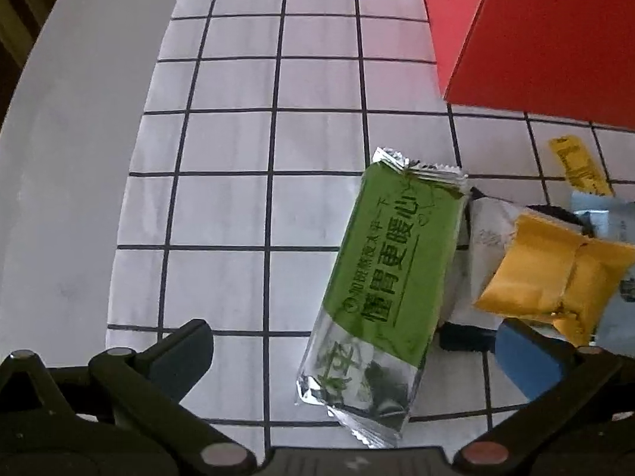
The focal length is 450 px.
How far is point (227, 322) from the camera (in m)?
0.180
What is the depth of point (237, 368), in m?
0.173
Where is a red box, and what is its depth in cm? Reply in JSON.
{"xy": [617, 59], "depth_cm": 18.5}
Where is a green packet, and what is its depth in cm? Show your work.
Position in the image: (391, 279)
Endpoints: (329, 281), (438, 315)
Span in pixels = sqrt((438 - 329)**2 + (315 - 281)**2) = 114 px
Physical span ~ 4.5 cm
Depth = focal length * physical span / span in pixels = 450 * 4.5 / 114 = 17.8 cm
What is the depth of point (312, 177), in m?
0.212
